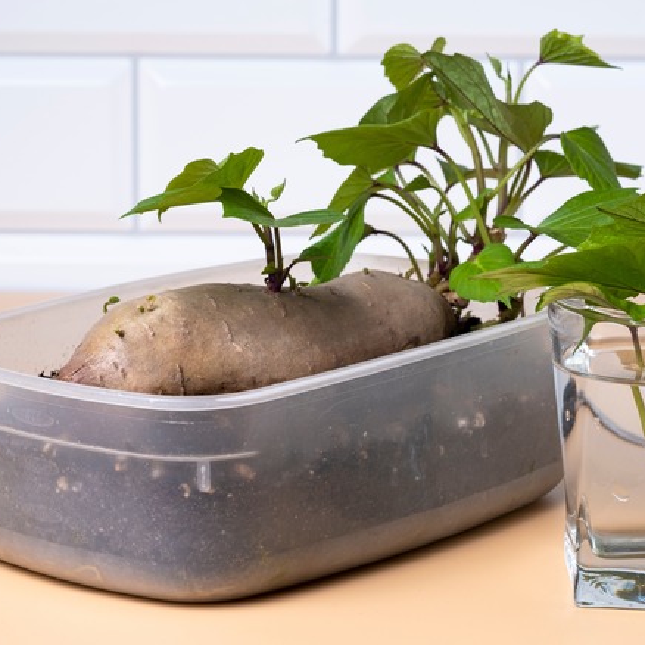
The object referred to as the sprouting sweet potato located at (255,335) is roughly fifteen centimetres long.
